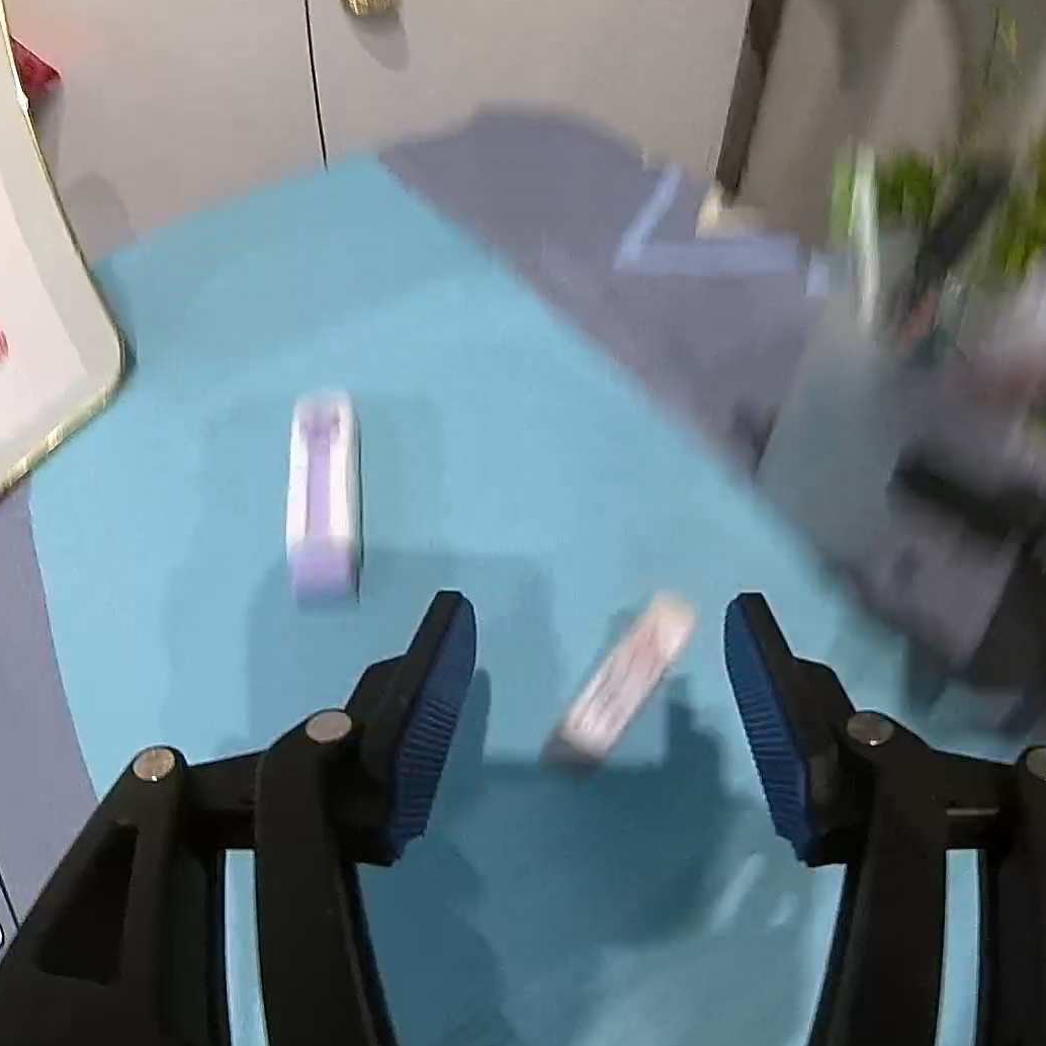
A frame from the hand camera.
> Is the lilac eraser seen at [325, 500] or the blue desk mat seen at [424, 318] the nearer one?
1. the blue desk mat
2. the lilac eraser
2
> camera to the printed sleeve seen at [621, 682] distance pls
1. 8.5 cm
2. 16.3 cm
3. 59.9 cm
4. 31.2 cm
2
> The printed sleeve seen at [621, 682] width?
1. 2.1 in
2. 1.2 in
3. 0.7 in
3
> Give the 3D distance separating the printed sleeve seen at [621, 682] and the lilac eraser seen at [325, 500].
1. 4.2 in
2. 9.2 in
1
